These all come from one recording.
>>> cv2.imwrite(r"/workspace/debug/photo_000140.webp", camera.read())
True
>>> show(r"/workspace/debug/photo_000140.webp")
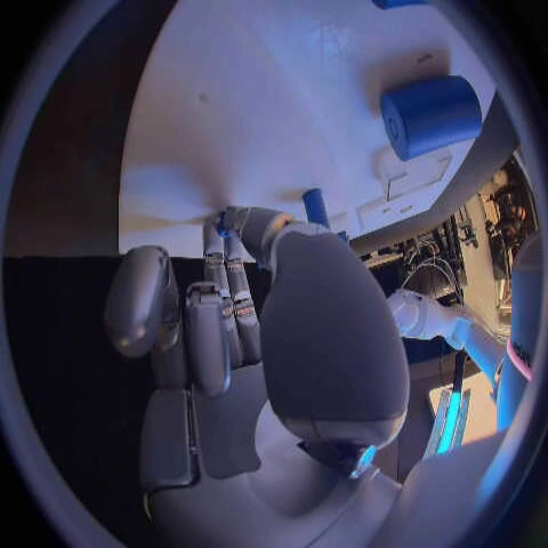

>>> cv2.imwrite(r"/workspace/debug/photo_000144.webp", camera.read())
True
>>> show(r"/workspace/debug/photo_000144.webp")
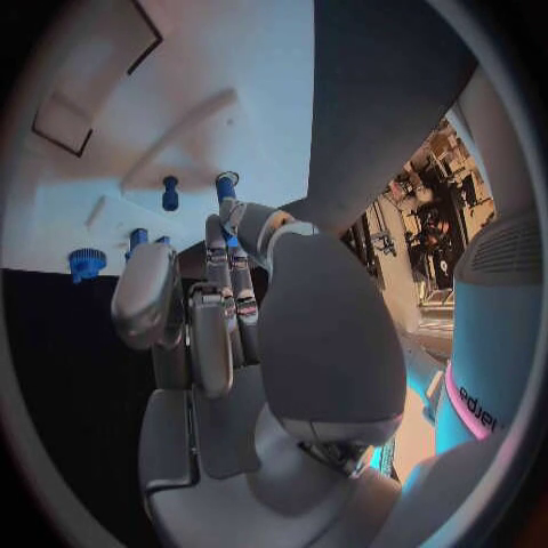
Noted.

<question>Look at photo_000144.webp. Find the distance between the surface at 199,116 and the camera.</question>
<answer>7 cm.</answer>
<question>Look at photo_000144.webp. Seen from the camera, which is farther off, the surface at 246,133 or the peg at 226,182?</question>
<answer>The peg at 226,182.</answer>
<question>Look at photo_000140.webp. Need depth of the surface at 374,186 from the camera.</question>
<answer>14 cm.</answer>
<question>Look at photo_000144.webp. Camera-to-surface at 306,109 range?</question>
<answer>9 cm.</answer>
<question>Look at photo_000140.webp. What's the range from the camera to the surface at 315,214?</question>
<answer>11 cm.</answer>
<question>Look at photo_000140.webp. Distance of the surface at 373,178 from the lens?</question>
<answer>12 cm.</answer>
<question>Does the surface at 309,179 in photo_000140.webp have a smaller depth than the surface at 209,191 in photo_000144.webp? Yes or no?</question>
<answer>Yes.</answer>
